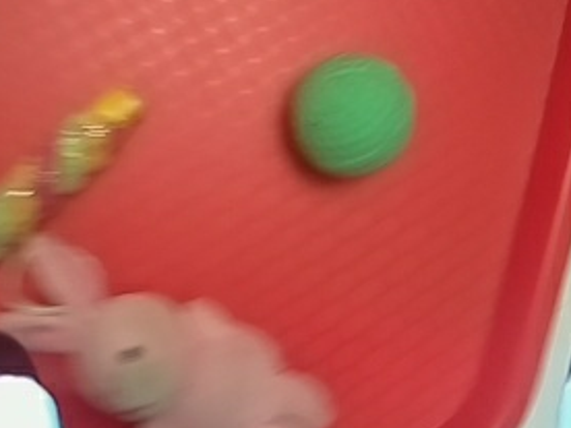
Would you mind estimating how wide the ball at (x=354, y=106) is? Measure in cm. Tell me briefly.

The ball at (x=354, y=106) is roughly 4.1 cm across.

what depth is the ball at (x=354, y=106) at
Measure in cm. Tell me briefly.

Along the camera's viewing axis, the ball at (x=354, y=106) is 22.2 cm out.

